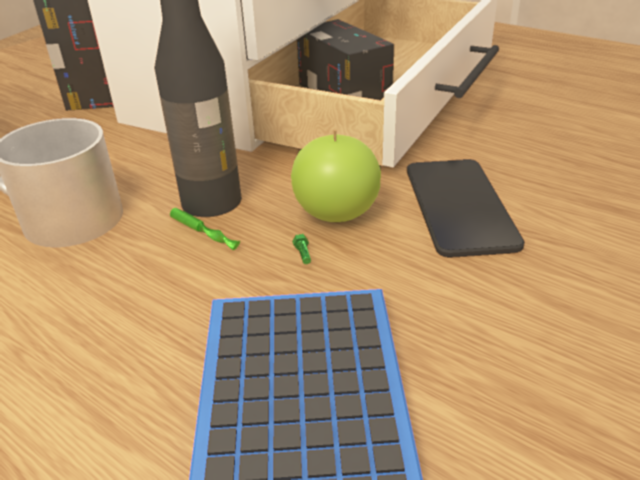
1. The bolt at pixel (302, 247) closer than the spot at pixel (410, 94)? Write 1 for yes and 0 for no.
1
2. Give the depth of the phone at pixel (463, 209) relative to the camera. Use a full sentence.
From where the picture was taken, the phone at pixel (463, 209) is about 0.564 m away.
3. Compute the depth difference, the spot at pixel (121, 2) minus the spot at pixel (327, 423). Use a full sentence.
From the viewpoint, the spot at pixel (121, 2) is farther than the spot at pixel (327, 423) by approximately 0.295 m.
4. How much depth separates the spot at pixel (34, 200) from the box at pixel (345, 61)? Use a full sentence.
The box at pixel (345, 61) is more remote from the camera than the spot at pixel (34, 200) by 0.172 m.
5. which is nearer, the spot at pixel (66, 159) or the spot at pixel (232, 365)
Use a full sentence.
Between the spot at pixel (232, 365) and the spot at pixel (66, 159), the nearer to the camera turns out to be the spot at pixel (232, 365).
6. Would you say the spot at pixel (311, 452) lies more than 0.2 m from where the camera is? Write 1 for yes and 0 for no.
1
